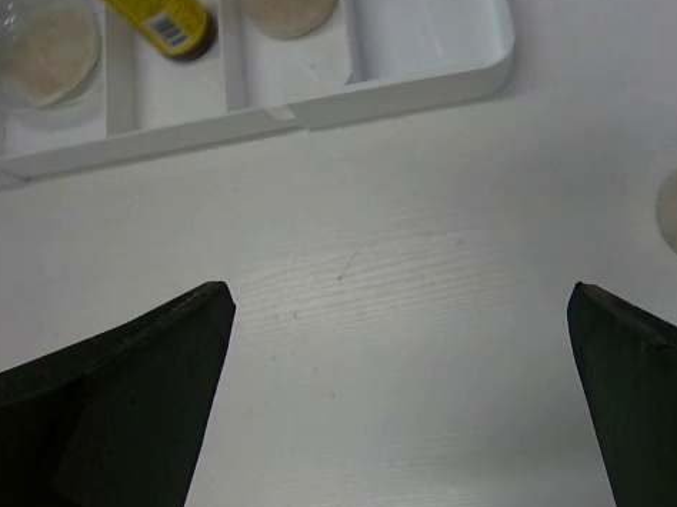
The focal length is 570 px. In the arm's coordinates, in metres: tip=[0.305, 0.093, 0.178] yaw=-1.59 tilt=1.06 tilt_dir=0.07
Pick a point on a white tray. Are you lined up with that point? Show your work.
White tray: pixel (419, 36)
Spot straight below the gripper: (450, 314)
Offset right in the picture ≈ -0.017 m
Offset up in the picture ≈ 0.176 m
Picture right, in the arm's axes = (cos(yaw), sin(yaw)) = (cos(-1.59), sin(-1.59)) = (-0.019, -1.000)
Picture up, in the arm's axes = (-sin(yaw), cos(yaw)) = (1.000, -0.019)
Move = offset right × picture right + offset up × picture up = -0.017 × (-0.019, -1.000) + 0.176 × (1.000, -0.019) = (0.176, 0.014) m
New position = tip + move = (0.305, 0.093) + (0.176, 0.014) = (0.481, 0.107) m
Distance to move = √(0.176² + 0.014²) = 0.177 m
Lined up (within 0.02 m)? 0.177 ≥ 0.02, so no
